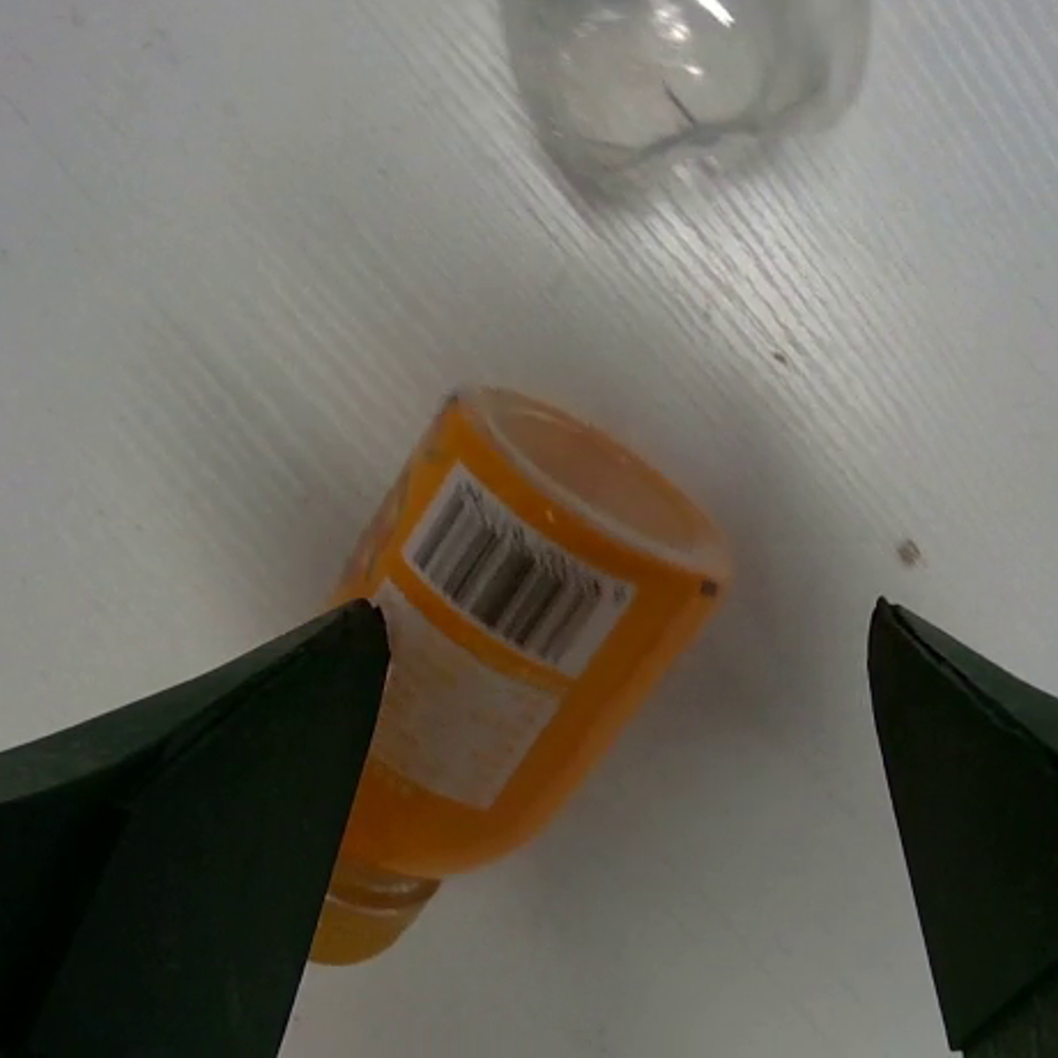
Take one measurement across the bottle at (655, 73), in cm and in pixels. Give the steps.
Actual span ~ 7.3 cm
Endpoints: (516, 73), (861, 73)
Apparent span = 861 - 516 = 345 px
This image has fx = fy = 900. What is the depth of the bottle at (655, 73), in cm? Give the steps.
Depth = focal length * actual span / apparent span = 900 * 7.3 / 345 = 19.0 cm
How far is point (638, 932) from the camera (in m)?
0.236
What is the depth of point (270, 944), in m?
0.104
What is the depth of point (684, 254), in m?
0.197
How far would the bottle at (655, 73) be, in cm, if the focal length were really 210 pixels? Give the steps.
Depth = focal length * actual span / apparent span = 210 * 7.3 / 345 = 4.4 cm
